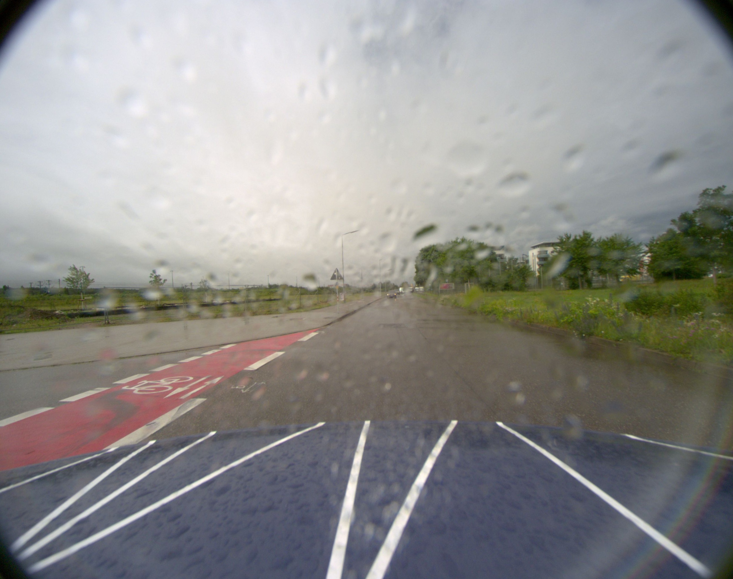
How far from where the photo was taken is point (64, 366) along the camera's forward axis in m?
6.44

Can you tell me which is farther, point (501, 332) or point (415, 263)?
point (415, 263)

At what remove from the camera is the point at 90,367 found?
6.32m

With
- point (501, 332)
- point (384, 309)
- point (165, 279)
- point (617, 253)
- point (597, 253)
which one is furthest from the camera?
point (617, 253)

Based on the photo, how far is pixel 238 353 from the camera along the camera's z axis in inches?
280

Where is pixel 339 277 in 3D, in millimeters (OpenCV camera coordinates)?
(-1802, -939, 16325)

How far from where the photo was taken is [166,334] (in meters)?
10.7

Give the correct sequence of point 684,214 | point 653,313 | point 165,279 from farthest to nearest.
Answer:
point 165,279, point 684,214, point 653,313

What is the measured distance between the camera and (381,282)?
60.3 meters

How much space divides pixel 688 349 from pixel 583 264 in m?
42.4

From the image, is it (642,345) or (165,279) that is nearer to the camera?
(642,345)

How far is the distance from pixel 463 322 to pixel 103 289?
18.6 metres

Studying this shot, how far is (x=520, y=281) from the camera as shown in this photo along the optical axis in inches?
1314

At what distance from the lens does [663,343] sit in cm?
539

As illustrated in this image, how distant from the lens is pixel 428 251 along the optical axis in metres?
72.5

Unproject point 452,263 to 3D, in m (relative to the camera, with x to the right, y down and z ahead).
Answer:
(13.34, -4.58, 40.56)

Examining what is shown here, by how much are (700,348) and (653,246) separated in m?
56.6

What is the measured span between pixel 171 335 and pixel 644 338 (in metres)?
15.3

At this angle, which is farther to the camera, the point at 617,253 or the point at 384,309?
the point at 617,253

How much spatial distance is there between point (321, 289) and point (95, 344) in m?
23.0

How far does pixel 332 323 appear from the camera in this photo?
12.3 m

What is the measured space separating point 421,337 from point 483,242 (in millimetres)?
78578

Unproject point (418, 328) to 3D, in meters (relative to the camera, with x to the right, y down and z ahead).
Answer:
(2.09, 1.50, 10.63)
